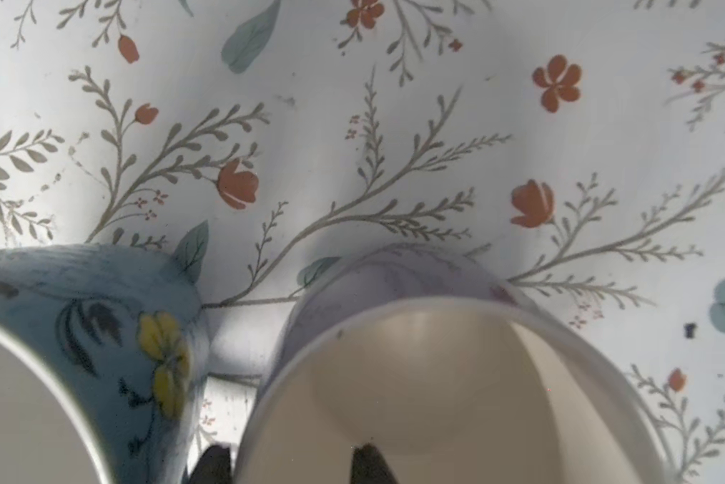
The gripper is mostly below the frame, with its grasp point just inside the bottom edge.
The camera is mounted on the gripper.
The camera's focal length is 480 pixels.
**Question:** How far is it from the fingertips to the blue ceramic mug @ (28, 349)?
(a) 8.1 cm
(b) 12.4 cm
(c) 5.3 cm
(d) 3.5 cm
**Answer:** c

